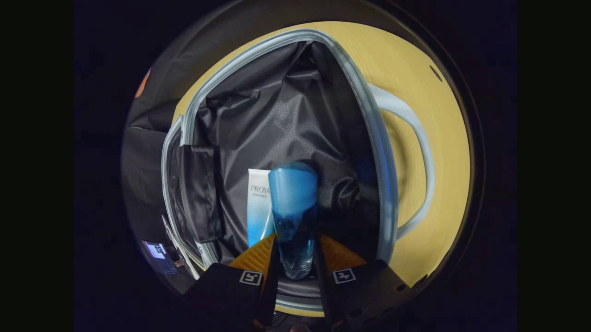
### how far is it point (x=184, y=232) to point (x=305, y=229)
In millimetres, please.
401 millimetres

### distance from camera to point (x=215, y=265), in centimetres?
6.3 centimetres

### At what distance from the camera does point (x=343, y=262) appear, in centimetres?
8.0 centimetres

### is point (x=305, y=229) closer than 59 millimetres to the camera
Nope

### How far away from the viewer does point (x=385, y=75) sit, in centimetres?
14.8 centimetres

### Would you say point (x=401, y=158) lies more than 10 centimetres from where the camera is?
Yep

